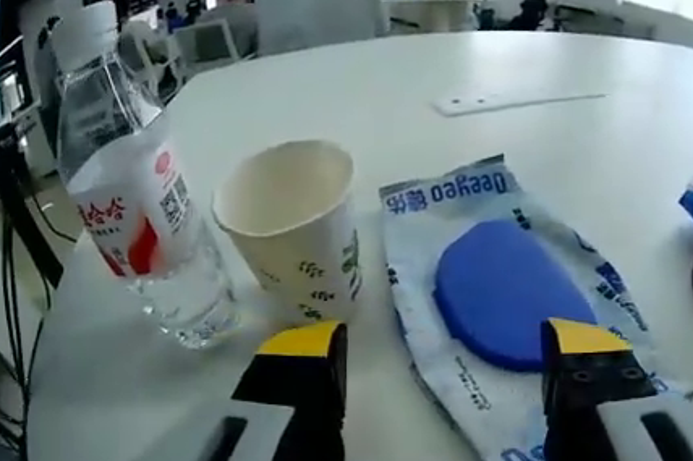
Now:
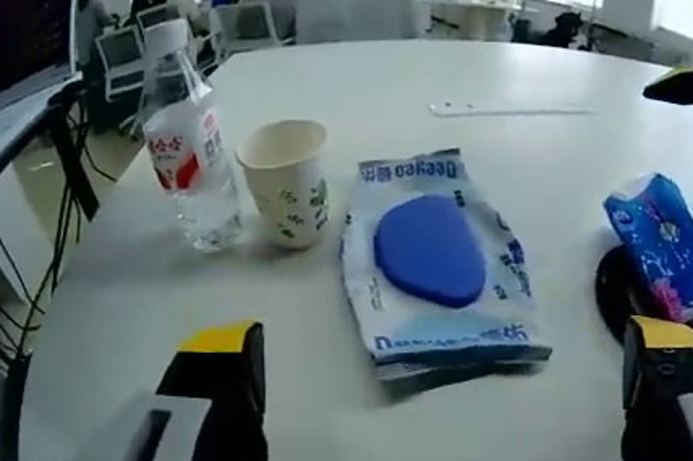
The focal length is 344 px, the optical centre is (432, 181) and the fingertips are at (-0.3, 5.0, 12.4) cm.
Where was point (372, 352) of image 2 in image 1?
out of view
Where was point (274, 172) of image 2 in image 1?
[284, 237]
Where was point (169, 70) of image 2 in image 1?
[93, 85]
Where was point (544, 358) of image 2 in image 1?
[690, 403]
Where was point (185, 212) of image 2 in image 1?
[156, 304]
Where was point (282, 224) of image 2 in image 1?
[305, 304]
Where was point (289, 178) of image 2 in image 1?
[308, 242]
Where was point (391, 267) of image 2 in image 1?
[473, 336]
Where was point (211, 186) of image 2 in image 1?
[184, 261]
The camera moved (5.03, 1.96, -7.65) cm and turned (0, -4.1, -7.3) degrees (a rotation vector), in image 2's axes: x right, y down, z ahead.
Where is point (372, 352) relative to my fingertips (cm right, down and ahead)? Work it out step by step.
Same point in image 1: out of view, so can't triangulate
Estimated depth ~ 15.5 cm
Right of the camera ~ -3.0 cm
Down from the camera ~ 8.6 cm
Offset = (right, down, depth) - fingertips = (-3.0, 8.6, 15.5) - (-0.3, 5.0, 12.4) = (-2.7, 3.6, 3.1) cm
If I closed now, would that point be between the fingertips? no
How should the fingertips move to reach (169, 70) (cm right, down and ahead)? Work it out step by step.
Same point in image 1: (93, 85)
Lens distortion: too large to triangulate
Estimated depth ~ 16.5 cm
Right of the camera ~ -17.1 cm
Down from the camera ~ -7.2 cm
Offset = (right, down, depth) - fingertips = (-17.1, -7.2, 16.5) - (-0.3, 5.0, 12.4) = (-16.8, -12.2, 4.1) cm
If I closed now, would that point be between the fingertips? no
